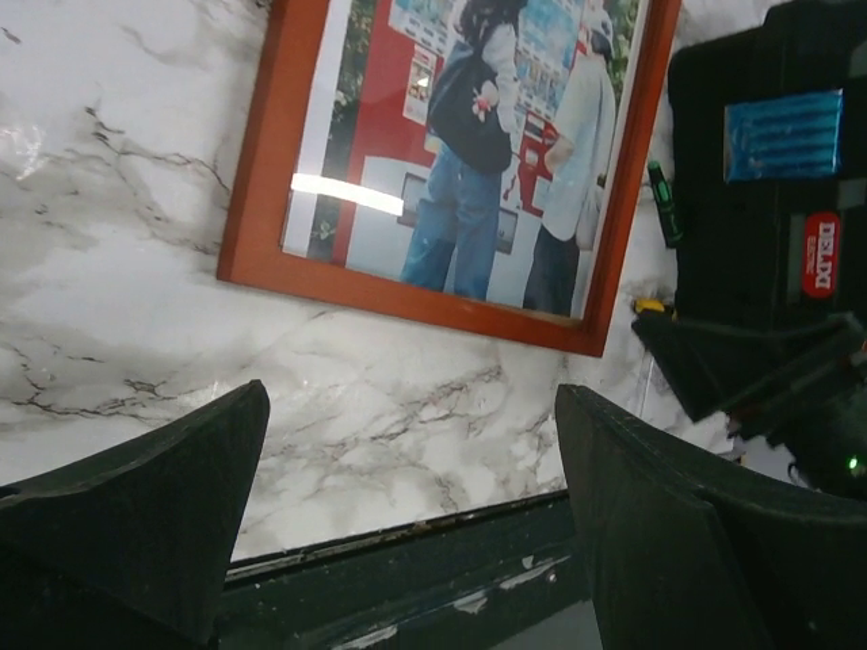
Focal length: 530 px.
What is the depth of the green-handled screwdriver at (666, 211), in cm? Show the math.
True size ≈ 9.5 cm
Endpoints: (652, 159), (676, 246)
Size in pixels = sqrt((676 - 652)^2 + (246 - 159)^2) = 90 px
Distance = focal length * true size / size in pixels = 530 * 9.5 / 90 = 55.9 cm
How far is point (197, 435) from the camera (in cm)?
10.4
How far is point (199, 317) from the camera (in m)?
0.263
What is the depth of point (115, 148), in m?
0.229
